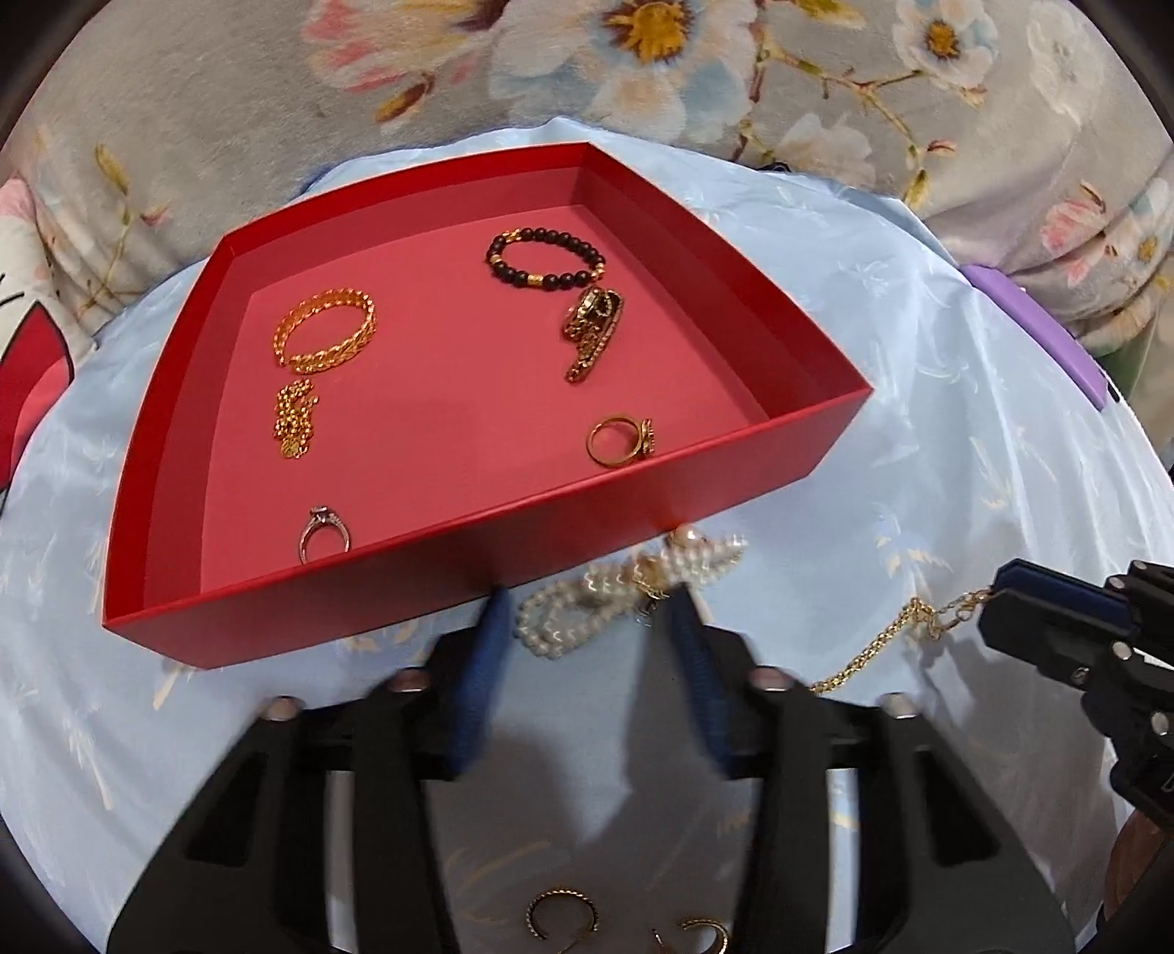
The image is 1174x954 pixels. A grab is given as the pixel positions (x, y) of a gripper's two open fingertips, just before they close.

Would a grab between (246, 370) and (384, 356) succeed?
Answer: No

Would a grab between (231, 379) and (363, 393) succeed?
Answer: No

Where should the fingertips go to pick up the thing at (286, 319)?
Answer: [[259, 368], [392, 297]]

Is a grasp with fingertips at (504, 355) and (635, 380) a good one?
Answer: No

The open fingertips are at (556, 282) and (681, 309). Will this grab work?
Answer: No

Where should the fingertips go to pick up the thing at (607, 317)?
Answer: [[527, 316], [665, 349]]

